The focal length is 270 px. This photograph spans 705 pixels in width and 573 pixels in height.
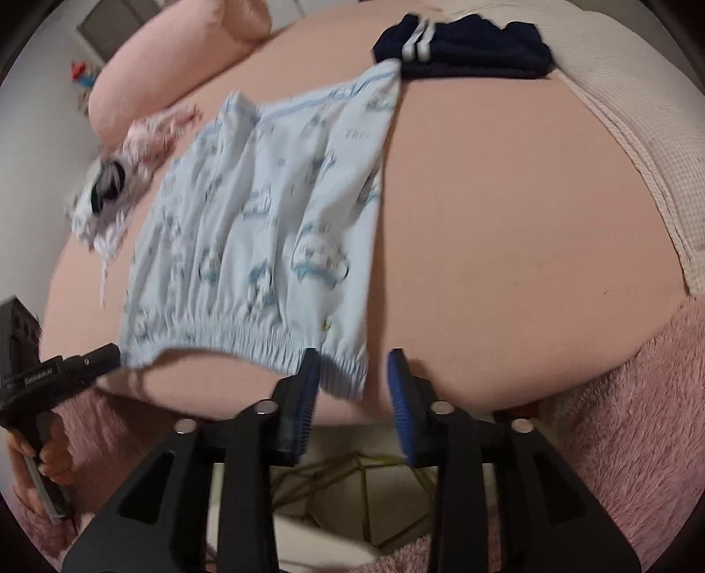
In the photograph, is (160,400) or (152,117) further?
(152,117)

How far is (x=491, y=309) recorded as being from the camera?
14.2 centimetres

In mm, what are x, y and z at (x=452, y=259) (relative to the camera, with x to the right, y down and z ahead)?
(62, -20, 160)

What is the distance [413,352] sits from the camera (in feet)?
0.481

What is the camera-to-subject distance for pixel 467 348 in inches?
5.47

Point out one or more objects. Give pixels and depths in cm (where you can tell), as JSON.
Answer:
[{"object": "pink pillow", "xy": [176, 57]}, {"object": "fluffy pink blanket", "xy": [617, 440]}, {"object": "trousers", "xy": [264, 229], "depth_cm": 17.5}, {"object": "small crumpled garment", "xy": [110, 189]}]

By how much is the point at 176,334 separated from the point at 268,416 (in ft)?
0.535

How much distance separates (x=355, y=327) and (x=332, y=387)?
3.4cm

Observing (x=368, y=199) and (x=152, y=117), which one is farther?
(x=152, y=117)

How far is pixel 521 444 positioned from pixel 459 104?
0.286 meters

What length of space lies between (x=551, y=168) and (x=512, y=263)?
10.3 cm

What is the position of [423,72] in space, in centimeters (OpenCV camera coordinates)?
(8.6, -26.4, 23.9)

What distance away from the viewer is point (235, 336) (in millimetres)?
165

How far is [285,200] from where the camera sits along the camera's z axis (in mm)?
178

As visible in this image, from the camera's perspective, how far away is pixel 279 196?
17.9cm

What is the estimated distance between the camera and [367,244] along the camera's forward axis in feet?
0.527

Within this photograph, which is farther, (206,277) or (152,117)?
(152,117)

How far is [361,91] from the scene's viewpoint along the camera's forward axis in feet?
0.737
